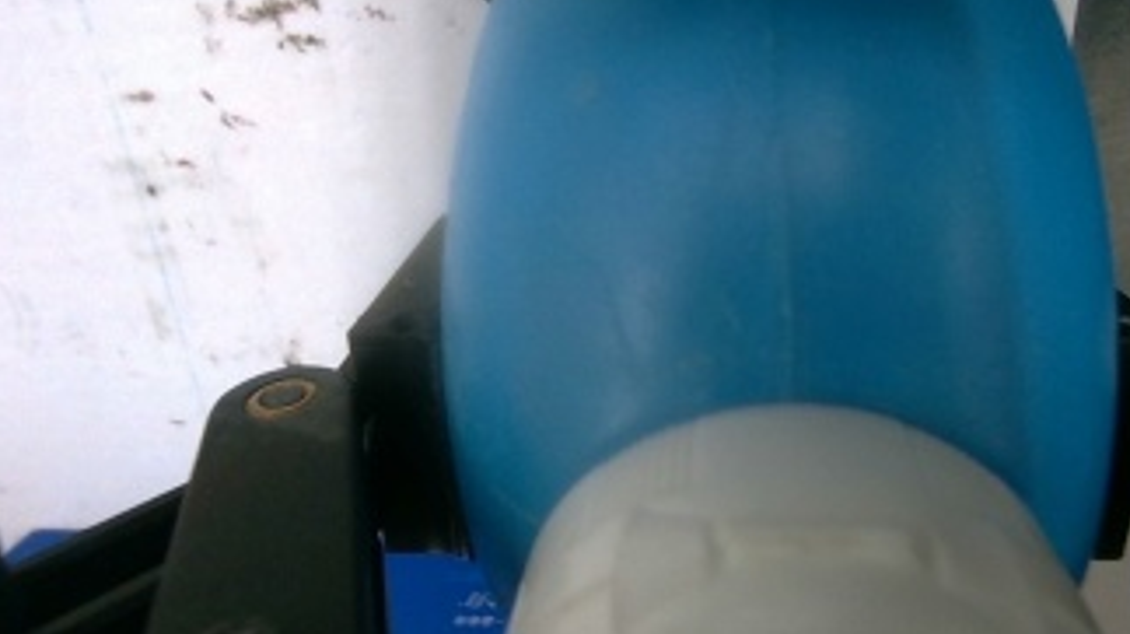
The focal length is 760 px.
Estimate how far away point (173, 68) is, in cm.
23.9
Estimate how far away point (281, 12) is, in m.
0.230
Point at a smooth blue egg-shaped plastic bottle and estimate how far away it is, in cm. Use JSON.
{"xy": [778, 197], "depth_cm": 6.3}
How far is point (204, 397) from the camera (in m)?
0.282
